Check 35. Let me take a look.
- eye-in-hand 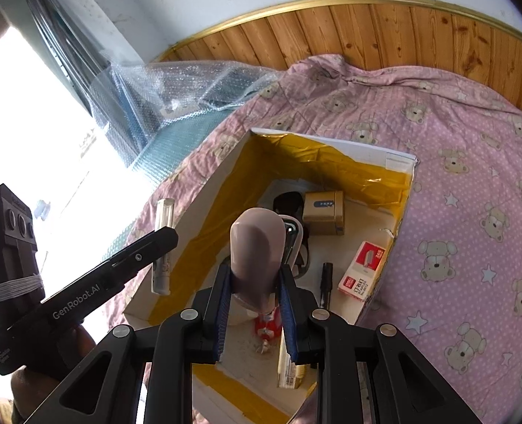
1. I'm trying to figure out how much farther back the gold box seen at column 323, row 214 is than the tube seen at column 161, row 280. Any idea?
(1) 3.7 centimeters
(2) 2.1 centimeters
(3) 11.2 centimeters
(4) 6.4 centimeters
(3) 11.2 centimeters
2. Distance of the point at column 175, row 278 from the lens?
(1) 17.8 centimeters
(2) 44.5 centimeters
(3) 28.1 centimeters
(3) 28.1 centimeters
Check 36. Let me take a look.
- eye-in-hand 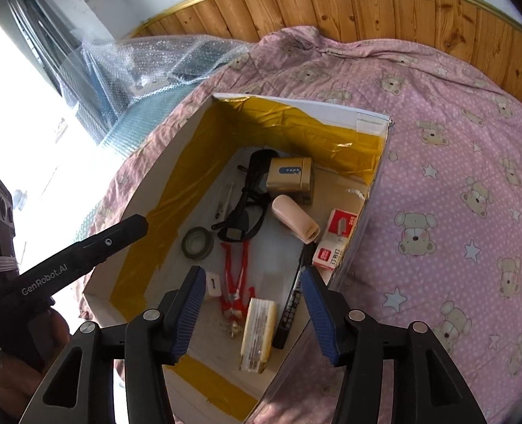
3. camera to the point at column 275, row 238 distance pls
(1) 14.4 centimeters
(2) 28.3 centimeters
(2) 28.3 centimeters
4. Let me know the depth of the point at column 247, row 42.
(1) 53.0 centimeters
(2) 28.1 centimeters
(1) 53.0 centimeters
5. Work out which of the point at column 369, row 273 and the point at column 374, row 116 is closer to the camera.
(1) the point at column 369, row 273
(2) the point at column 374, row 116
(2) the point at column 374, row 116
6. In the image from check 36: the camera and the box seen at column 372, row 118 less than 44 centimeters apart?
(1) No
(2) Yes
(2) Yes
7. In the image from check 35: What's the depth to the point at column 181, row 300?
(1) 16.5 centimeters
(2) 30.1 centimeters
(2) 30.1 centimeters
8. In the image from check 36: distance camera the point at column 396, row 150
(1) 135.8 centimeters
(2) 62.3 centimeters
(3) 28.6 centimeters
(3) 28.6 centimeters
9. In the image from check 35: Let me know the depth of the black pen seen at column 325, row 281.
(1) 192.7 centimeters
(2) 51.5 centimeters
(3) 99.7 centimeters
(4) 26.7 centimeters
(4) 26.7 centimeters
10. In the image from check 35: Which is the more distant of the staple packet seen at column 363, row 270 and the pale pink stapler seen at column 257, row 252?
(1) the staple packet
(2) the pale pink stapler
(1) the staple packet
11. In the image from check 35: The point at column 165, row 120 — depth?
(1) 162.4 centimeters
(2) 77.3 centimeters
(2) 77.3 centimeters
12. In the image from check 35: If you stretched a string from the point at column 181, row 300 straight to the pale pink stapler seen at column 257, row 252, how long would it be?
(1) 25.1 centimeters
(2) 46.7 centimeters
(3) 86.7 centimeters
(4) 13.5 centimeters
(1) 25.1 centimeters
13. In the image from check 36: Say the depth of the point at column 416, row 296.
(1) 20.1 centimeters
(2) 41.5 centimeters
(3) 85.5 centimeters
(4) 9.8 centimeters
(1) 20.1 centimeters
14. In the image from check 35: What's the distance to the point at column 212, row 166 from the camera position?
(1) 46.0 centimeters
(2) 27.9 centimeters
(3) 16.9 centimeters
(1) 46.0 centimeters
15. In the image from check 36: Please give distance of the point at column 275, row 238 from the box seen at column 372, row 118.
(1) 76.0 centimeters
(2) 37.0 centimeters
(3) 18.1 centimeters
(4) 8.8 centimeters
(3) 18.1 centimeters
